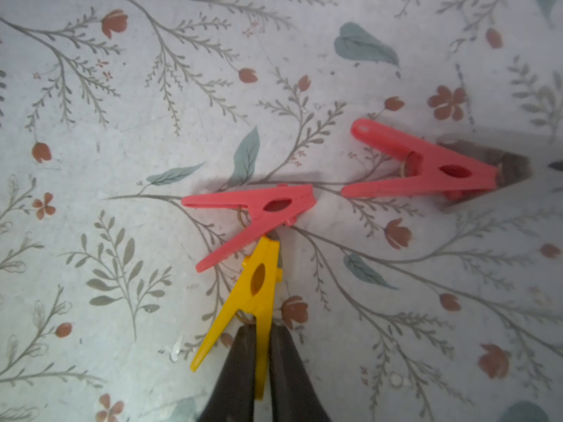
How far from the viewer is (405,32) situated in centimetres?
11.8

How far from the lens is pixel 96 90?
11.4cm

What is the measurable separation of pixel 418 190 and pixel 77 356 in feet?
0.522

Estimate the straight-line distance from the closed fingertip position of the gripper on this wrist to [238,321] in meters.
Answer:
0.013

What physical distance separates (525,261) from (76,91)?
0.220 m

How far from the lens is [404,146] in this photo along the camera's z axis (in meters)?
0.100

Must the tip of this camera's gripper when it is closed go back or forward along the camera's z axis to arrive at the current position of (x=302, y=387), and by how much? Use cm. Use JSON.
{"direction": "back", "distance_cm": 2.9}

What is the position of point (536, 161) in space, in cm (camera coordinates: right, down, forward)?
(9.5, -1.7, 9.7)

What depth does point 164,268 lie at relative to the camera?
0.339 feet

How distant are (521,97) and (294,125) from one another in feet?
0.330

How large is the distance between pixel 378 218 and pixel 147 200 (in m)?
0.105

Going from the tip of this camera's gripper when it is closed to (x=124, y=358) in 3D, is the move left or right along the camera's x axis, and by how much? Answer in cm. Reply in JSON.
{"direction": "left", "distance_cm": 6.1}

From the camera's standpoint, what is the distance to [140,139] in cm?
11.1

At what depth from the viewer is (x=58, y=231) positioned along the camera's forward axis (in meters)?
0.105

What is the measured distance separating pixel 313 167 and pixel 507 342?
0.099m

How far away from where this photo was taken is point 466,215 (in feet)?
0.351

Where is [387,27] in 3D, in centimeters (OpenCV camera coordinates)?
(5.1, -8.3, 11.8)

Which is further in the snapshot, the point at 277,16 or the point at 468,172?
the point at 277,16

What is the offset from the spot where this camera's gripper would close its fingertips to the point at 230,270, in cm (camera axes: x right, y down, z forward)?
(-1.5, -2.5, 0.8)

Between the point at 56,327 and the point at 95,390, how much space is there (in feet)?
0.105

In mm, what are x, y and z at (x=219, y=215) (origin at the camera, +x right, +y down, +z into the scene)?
(-29, 2, 106)

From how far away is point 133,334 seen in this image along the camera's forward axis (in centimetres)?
10.0

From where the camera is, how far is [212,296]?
4.02 inches
